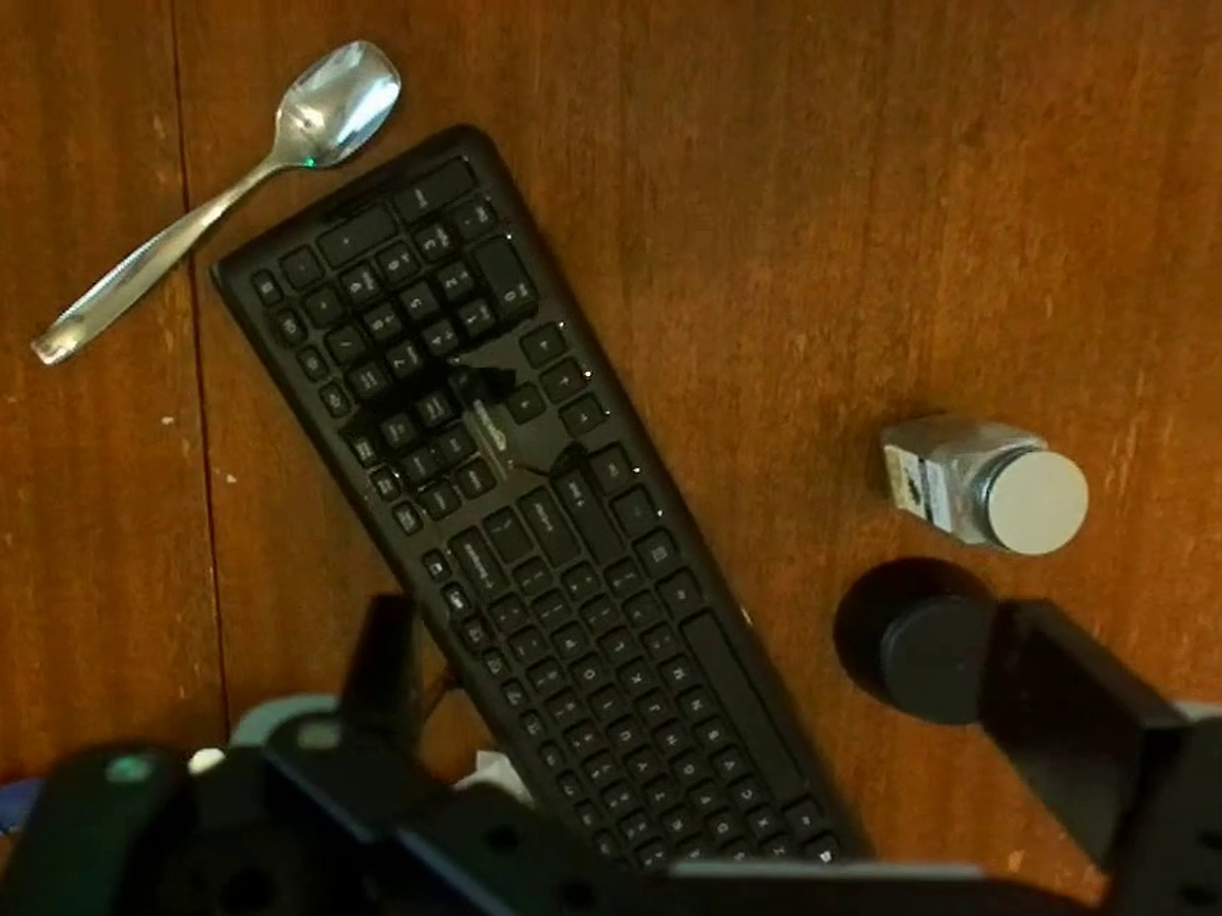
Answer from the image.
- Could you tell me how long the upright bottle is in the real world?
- 9.3cm
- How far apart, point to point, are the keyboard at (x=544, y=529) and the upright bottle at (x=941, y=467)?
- 17.5cm
